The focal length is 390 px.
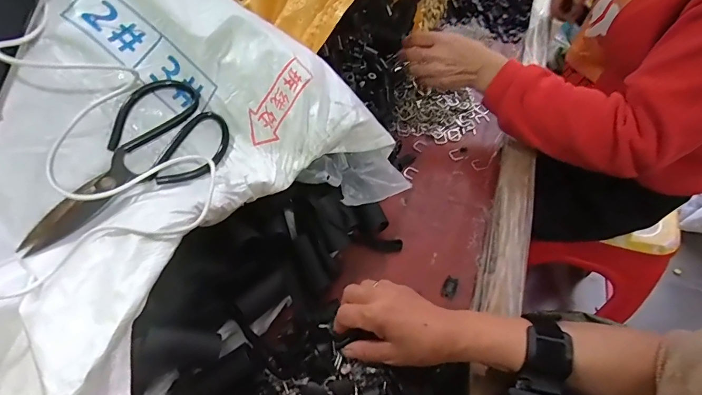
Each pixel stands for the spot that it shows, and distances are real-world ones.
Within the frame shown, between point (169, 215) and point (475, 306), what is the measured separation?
31.4 cm

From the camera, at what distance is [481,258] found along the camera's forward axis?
458mm

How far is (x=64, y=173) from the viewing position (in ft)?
1.160

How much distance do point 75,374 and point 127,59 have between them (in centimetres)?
28.7

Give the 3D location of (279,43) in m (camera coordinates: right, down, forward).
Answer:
(-0.076, -0.163, 0.419)

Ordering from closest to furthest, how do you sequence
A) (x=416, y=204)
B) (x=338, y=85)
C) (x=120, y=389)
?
1. (x=120, y=389)
2. (x=338, y=85)
3. (x=416, y=204)

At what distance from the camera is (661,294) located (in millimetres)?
1244

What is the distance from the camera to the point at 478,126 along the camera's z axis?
0.610 metres

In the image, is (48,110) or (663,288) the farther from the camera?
(663,288)

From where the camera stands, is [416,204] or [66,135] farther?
[416,204]

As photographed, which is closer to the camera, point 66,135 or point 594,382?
point 594,382

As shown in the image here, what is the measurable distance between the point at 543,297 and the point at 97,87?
4.204 ft

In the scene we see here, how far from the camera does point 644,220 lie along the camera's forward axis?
2.161ft

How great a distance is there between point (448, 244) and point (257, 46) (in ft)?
1.023

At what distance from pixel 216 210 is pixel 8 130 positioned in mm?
183

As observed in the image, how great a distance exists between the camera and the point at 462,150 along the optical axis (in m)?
0.581

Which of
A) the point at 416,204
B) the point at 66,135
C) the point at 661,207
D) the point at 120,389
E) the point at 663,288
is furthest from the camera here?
the point at 663,288

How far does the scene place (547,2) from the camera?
0.775 meters

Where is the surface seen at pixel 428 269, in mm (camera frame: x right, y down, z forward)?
(90, 84, 456)

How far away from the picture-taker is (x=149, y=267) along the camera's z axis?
0.915ft

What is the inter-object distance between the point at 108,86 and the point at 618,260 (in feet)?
2.760

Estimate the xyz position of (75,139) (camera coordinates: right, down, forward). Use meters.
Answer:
(-0.252, -0.053, 0.361)

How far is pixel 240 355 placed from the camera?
1.153ft
